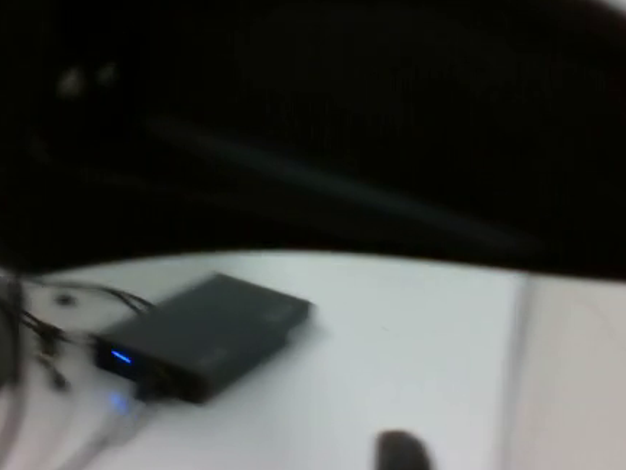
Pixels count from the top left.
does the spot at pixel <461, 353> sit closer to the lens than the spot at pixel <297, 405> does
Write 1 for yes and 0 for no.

0

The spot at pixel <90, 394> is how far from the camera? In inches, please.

around 22.9 inches

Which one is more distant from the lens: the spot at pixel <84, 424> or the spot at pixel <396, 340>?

the spot at pixel <396, 340>

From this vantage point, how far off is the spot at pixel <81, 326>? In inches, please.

around 26.6 inches

